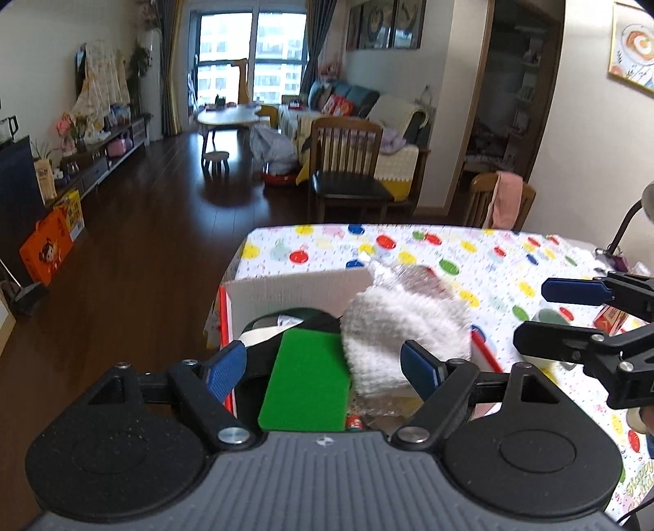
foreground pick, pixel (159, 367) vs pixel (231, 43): pixel (159, 367)
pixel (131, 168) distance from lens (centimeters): 279
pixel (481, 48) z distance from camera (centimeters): 159
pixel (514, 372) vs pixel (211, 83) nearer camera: pixel (514, 372)
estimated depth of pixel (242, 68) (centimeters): 362
